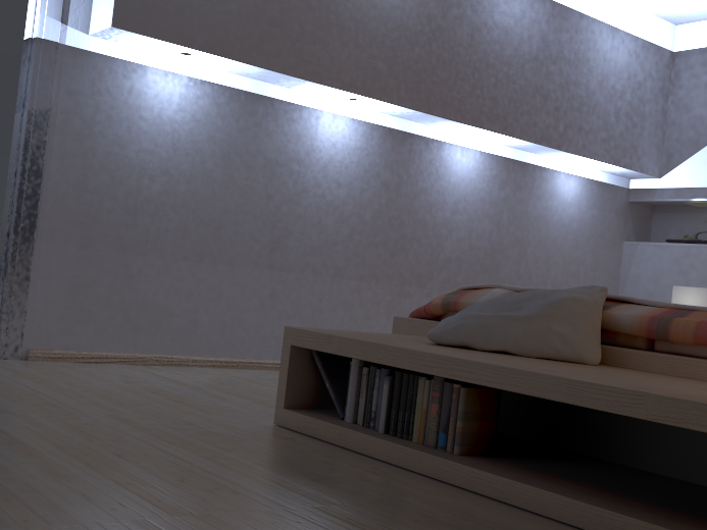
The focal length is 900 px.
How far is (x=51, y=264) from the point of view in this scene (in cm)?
367

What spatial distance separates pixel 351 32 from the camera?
4328 millimetres

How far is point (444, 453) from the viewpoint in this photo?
231 cm

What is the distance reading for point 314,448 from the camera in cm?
245

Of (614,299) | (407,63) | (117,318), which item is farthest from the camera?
(407,63)

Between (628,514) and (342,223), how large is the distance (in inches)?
115

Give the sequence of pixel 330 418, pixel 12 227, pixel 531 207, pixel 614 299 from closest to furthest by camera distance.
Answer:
pixel 330 418 → pixel 614 299 → pixel 12 227 → pixel 531 207

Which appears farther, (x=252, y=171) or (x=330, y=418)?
(x=252, y=171)

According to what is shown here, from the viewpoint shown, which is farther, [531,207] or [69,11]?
[531,207]

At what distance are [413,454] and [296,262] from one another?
2.26m

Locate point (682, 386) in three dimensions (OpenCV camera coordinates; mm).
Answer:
(747, 278, 2119)

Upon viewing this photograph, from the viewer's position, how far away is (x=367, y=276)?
4.77m

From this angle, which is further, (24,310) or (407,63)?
(407,63)

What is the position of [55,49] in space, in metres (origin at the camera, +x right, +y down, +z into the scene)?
(-1.22, -0.88, 3.62)

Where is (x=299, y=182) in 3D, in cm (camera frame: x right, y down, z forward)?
(-27, -41, 445)

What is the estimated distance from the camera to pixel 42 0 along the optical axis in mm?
3582

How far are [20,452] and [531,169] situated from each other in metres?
4.12

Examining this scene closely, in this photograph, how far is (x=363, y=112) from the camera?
15.4 ft

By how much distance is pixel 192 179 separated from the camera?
13.3ft

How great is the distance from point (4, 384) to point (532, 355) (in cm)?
169

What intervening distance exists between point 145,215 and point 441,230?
182 cm

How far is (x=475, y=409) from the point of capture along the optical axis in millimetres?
2332

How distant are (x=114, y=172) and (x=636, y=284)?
3690 millimetres
